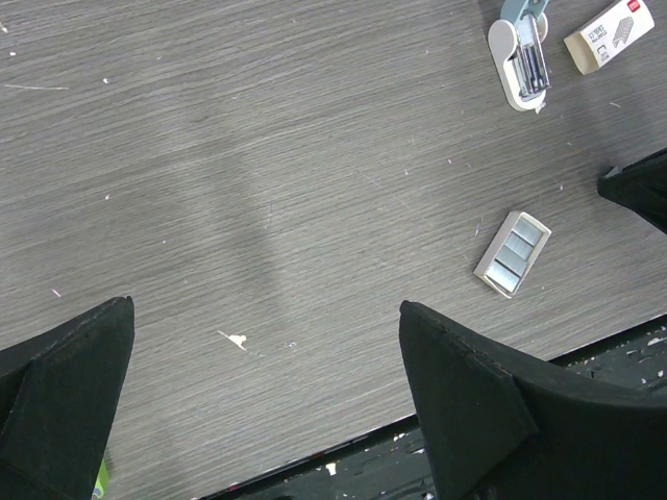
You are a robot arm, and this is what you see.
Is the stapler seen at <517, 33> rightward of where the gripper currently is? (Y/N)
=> Y
